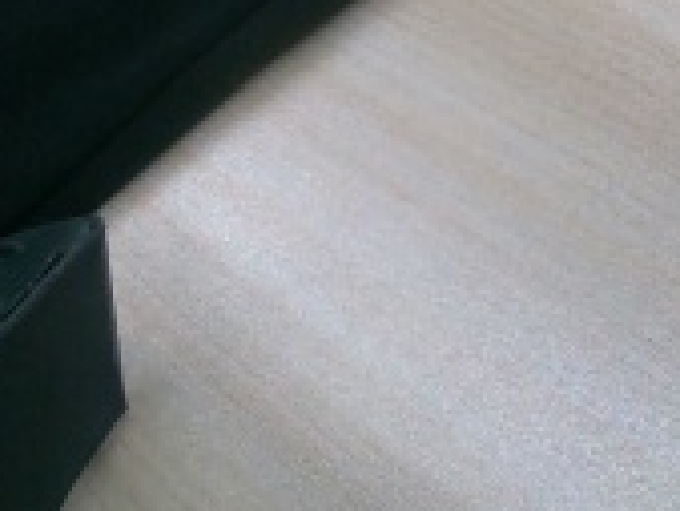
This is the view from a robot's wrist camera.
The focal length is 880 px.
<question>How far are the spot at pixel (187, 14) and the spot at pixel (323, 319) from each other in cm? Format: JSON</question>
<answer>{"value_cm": 5.5}</answer>
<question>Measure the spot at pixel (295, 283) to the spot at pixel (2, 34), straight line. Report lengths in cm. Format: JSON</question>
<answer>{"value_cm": 6.2}</answer>
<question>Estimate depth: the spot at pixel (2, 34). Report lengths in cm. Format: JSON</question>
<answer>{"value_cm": 13.7}</answer>
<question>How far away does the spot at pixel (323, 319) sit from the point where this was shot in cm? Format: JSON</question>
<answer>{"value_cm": 11.8}</answer>
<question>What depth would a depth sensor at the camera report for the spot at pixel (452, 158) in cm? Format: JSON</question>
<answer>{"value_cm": 12.7}</answer>
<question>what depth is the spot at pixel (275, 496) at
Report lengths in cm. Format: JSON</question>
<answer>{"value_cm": 11.0}</answer>
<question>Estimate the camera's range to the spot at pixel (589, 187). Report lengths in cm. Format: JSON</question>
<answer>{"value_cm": 12.3}</answer>
